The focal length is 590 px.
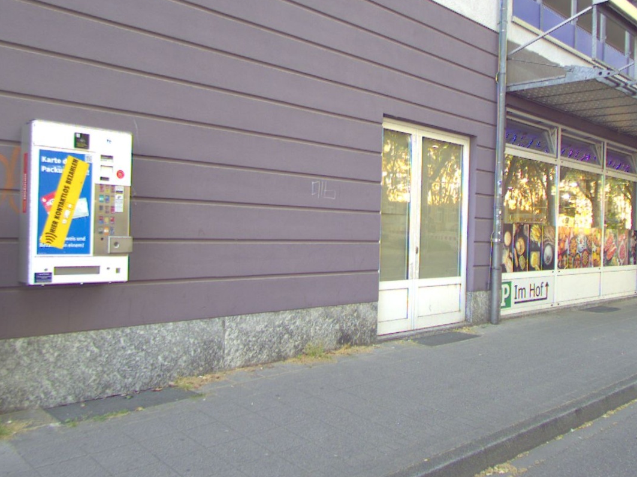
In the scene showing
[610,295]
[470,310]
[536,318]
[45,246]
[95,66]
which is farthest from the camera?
[610,295]

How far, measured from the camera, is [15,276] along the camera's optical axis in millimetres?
3931

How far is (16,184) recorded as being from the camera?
154 inches

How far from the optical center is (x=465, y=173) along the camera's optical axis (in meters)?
7.85

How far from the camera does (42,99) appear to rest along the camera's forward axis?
4027 mm

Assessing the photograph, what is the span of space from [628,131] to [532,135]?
206 cm

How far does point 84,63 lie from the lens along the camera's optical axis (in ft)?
13.8

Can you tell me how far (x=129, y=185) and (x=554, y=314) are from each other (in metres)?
7.04

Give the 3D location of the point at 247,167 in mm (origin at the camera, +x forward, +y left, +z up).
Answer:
(5263, 634, 606)

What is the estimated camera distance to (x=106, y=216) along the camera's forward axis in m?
4.06

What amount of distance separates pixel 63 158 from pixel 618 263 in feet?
35.9

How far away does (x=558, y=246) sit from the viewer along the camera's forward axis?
9.91 metres

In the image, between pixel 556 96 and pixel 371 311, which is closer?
pixel 371 311

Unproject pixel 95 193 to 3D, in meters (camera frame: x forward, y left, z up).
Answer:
(4.01, 1.51, 0.30)

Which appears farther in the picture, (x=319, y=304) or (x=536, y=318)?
(x=536, y=318)

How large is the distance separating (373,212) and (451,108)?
6.41 feet

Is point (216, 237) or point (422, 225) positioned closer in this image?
point (216, 237)

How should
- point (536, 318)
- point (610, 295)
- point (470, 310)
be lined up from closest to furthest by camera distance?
point (470, 310) → point (536, 318) → point (610, 295)

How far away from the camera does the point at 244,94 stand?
5.21m

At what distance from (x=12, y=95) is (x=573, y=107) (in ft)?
27.7

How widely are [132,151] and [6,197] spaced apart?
3.14ft

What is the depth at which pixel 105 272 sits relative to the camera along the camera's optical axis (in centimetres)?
410

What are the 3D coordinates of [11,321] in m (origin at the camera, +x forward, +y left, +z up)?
(3.92, 2.03, -0.52)
